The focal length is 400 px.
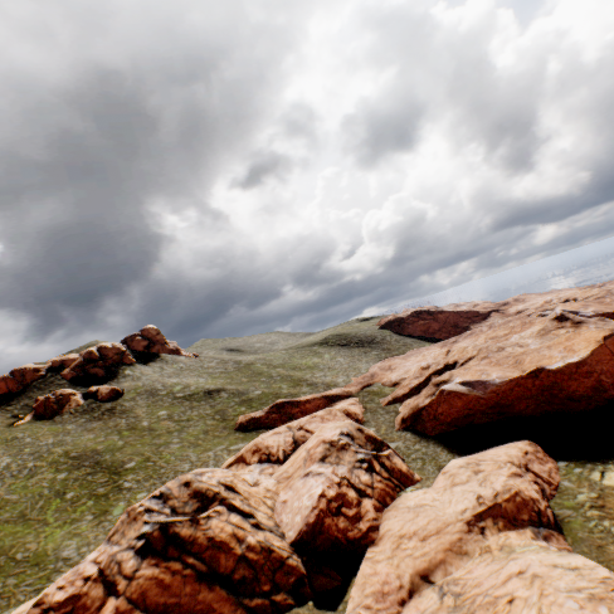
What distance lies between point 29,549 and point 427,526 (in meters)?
32.4

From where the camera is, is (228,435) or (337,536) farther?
(228,435)

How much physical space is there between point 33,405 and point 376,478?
5931cm

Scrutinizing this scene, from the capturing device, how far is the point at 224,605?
2576 cm

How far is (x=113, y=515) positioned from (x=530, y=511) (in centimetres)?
3609

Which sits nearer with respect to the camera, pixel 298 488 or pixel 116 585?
pixel 116 585

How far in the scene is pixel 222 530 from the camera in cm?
2908

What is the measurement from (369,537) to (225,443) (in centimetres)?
2622

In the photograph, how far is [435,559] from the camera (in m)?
26.9

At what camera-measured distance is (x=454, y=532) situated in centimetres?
2841

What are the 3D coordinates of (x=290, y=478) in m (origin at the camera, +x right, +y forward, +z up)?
(-1.47, 38.63, -16.44)

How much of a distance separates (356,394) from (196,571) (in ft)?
125

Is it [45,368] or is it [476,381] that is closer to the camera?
[476,381]

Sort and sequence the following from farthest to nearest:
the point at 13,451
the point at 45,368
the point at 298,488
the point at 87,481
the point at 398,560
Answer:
the point at 45,368 > the point at 13,451 > the point at 87,481 > the point at 298,488 > the point at 398,560

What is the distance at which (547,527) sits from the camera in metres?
28.8

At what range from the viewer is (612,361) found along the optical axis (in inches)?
1748

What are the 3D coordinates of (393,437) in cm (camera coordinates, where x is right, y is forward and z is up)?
(1059, 4845, -1595)

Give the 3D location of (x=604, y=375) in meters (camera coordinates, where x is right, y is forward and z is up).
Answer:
(34.03, 44.08, -8.00)

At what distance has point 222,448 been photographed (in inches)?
1988

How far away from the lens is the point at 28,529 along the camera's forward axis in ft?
124

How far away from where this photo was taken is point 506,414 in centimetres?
4738

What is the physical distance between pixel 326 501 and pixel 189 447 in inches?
1006

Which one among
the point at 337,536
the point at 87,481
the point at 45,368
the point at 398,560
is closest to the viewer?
the point at 398,560
